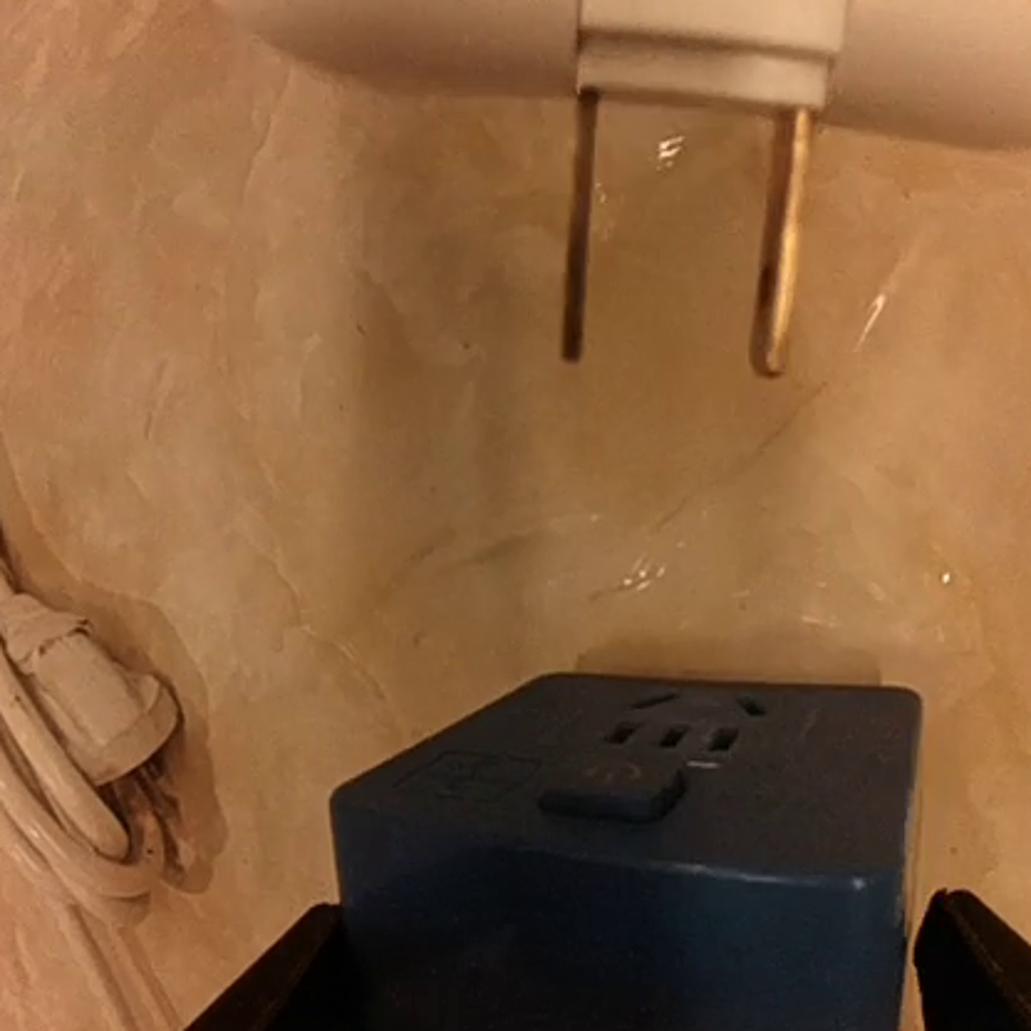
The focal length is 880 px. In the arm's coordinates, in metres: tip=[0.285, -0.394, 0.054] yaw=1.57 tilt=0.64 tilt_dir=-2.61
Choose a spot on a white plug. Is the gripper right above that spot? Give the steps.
White plug: at (977, 28)
Spot straight below the gripper: (640, 945)
Gap right in the image ≈ 0.039 m
Gap up in the image ≈ 0.071 m
Image right, in the arm's axes = (cos(yaw), sin(yaw)) = (cos(1.57), sin(1.57)) = (0.001, 1.000)
Image up, in the arm's axes = (-sin(yaw), cos(yaw)) = (-1.000, 0.001)
Move = gap right × image right + gap up × image up = 0.039 × (0.001, 1.000) + 0.071 × (-1.000, 0.001) = (-0.071, 0.039) m
Target = tip + move = (0.285, -0.394) + (-0.071, 0.039) = (0.214, -0.355) m
Distance to move = √((-0.071)² + 0.039²) = 0.081 m
Lined up (within 0.02 m)? 0.081 ≥ 0.02, so no
